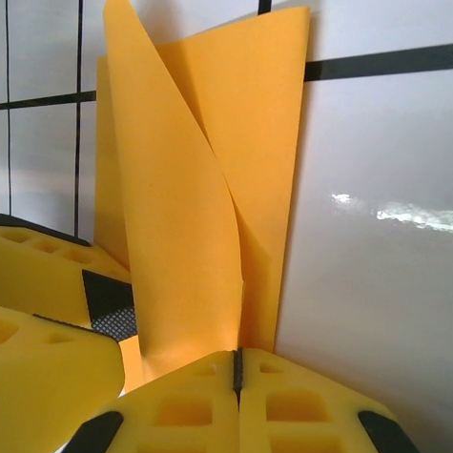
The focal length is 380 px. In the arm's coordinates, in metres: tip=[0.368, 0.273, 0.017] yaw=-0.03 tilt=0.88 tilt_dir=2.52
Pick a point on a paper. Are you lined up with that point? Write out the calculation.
Paper: pixel (183, 191)
Going straight down, the gripper lands at: (252, 366)
Offset right in the image ≈ -0.015 m
Offset up in the image ≈ 0.046 m
Image right, in the arm's axes = (cos(yaw), sin(yaw)) = (cos(-0.03), sin(-0.03)) = (1.000, -0.030)
Image up, in the arm's axes = (-sin(yaw), cos(yaw)) = (0.030, 1.000)
Move = offset right × image right + offset up × image up = -0.015 × (1.000, -0.030) + 0.046 × (0.030, 1.000) = (-0.014, 0.046) m
New position = tip + move = (0.368, 0.273) + (-0.014, 0.046) = (0.354, 0.319) m
Length of the move = √((-0.014)² + 0.046²) = 0.048 m
Lined up (within 0.02 m)? 0.048 ≥ 0.02, so no
